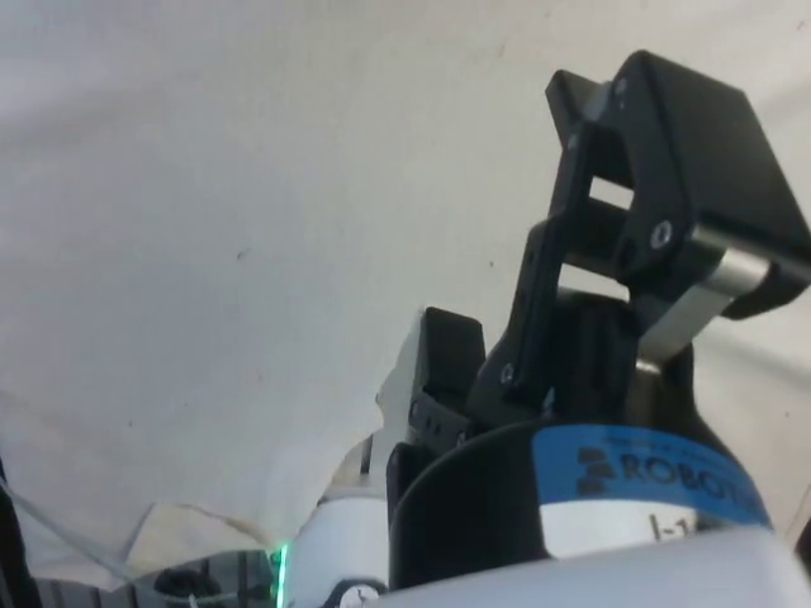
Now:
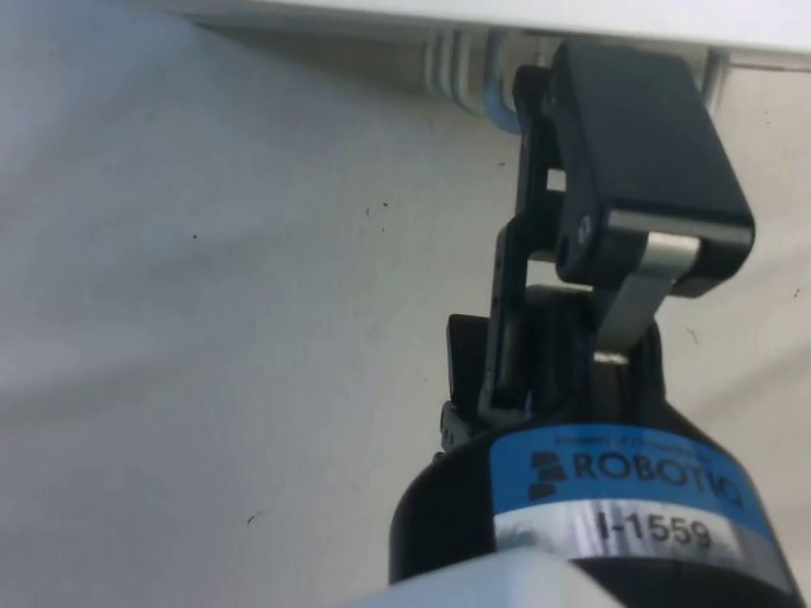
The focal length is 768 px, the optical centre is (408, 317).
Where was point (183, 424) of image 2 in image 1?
[164, 160]
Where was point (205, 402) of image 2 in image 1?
[185, 137]
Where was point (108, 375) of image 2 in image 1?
[84, 107]
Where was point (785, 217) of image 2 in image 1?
out of view
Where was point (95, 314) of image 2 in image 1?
[63, 41]
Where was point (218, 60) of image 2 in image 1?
out of view
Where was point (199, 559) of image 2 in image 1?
[194, 291]
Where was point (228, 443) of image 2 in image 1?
[211, 181]
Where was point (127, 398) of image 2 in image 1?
[106, 131]
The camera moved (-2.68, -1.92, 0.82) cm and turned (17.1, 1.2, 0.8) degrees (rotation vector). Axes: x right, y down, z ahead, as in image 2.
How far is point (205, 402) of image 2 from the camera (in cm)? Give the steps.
In image 1: (185, 137)
Lens distortion: small
With the camera's turn undone = (185, 137) rotated by (-17.1, -1.2, -0.8) degrees = (172, 372)
Disparity in x = 172 - 205 = -33 px
Pixels from centre = 172 - 408 = -236 px
Depth = (focal length · move right - pixels from centre · move ahead) / disparity = (768 · (-2.68) - (-236) · 0.82) / (-33) = (-2058.24 - (-193.52)) / (-33) = -1864.72 / (-33) = 56.5 cm
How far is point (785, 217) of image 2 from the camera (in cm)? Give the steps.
In image 1: out of view, so can't triangulate
Estimated depth ≈ 54.8 cm
